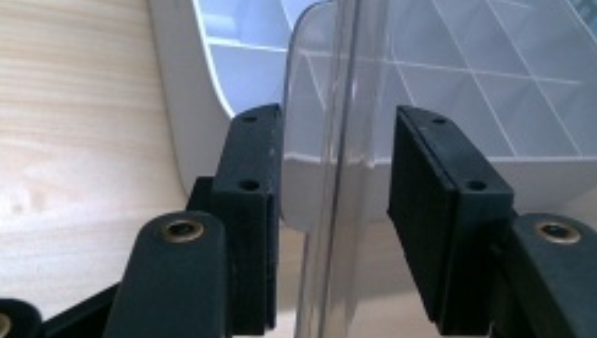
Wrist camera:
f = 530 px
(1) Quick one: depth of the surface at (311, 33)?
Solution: That's 10.9 cm.
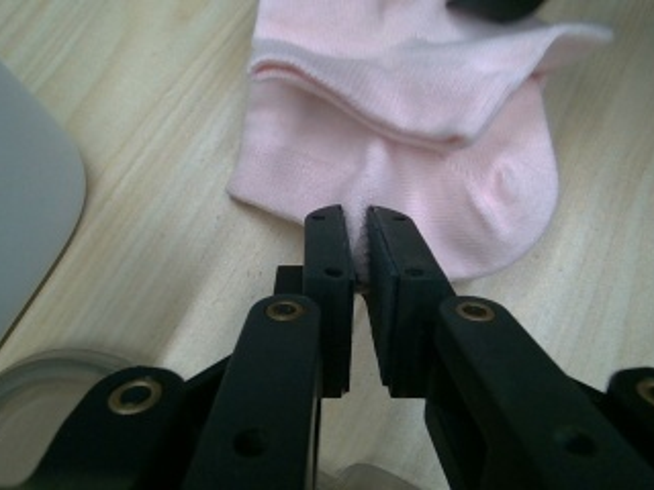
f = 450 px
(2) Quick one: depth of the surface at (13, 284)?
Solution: That's 11.9 cm.
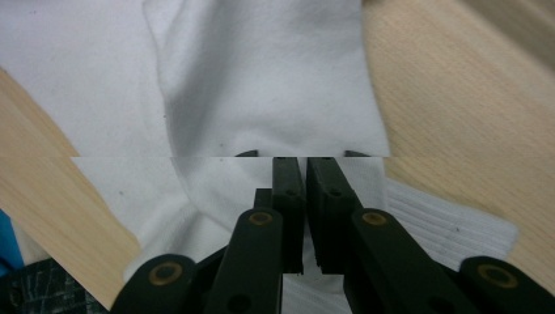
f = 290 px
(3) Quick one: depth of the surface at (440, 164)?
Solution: That's 10.9 cm.
